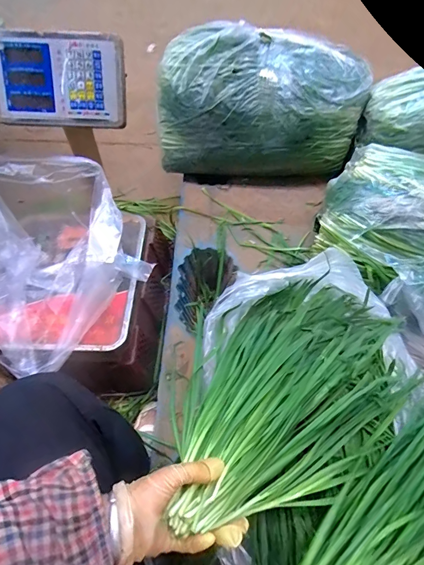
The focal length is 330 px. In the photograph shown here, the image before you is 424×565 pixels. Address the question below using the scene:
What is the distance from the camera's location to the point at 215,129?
2.706 ft

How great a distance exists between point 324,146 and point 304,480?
0.755 m

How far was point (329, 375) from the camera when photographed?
18.85 inches

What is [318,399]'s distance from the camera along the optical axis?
45.2 cm

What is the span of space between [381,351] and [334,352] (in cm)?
8.0

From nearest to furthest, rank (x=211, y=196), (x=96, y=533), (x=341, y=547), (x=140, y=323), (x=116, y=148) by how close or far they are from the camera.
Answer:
(x=96, y=533) < (x=341, y=547) < (x=140, y=323) < (x=211, y=196) < (x=116, y=148)

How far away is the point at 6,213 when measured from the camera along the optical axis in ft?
1.685

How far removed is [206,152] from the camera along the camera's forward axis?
0.863 meters

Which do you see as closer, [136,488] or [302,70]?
[136,488]

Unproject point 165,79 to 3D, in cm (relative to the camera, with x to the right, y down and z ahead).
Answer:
(-11.2, -49.0, 79.8)

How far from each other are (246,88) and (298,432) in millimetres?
749

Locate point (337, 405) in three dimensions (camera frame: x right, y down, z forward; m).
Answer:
(0.170, 0.166, 0.446)

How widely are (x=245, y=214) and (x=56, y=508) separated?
0.745 meters

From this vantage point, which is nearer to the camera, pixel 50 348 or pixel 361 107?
pixel 50 348

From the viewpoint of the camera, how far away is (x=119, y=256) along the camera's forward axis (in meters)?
0.627

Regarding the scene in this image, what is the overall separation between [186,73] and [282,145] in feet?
0.933

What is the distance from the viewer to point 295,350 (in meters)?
0.507

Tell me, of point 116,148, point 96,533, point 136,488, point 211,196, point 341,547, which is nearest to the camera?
point 96,533

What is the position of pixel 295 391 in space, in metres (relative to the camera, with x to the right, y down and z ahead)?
(0.114, 0.149, 0.453)

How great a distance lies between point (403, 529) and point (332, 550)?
0.088 m

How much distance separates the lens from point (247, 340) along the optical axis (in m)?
0.530

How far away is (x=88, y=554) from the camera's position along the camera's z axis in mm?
274
